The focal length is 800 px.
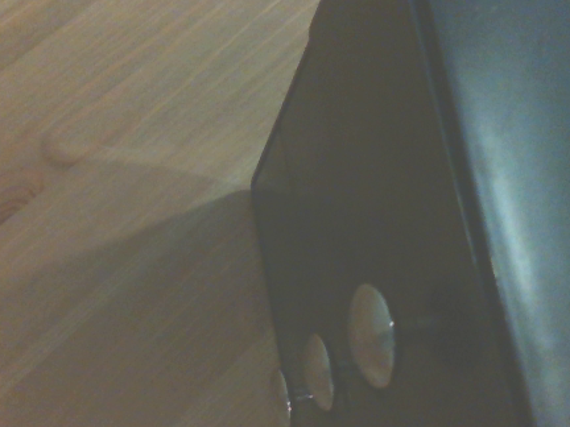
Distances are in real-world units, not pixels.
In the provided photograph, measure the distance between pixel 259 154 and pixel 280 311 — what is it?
0.226ft

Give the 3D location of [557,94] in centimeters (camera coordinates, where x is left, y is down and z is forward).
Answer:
(-3.8, -1.7, 11.6)

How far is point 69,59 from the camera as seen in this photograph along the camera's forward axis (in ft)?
0.996

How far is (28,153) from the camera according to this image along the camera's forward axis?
288mm

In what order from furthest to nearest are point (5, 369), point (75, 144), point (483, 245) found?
point (75, 144) > point (5, 369) > point (483, 245)

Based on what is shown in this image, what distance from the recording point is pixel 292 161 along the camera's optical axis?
217 millimetres

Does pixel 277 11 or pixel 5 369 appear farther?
pixel 277 11

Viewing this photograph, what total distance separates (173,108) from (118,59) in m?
0.029

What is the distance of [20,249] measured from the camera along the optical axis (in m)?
0.276

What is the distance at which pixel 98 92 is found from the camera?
0.301 metres

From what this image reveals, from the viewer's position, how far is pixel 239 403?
27.2 centimetres

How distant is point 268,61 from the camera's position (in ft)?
1.044

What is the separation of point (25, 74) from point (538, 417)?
0.816 feet

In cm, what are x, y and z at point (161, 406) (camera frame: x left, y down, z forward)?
(4.2, 6.5, 26.7)

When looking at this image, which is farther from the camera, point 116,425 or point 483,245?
point 116,425

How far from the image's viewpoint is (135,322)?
0.275 m

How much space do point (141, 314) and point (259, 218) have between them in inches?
2.11

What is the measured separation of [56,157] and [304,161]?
0.125m

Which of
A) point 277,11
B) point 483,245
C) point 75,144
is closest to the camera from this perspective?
point 483,245

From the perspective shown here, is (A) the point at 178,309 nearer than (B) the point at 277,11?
Yes

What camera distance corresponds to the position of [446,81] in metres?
0.115

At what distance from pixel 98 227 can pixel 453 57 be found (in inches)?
7.60

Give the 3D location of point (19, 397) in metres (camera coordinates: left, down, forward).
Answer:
(0.088, 0.061, 0.260)
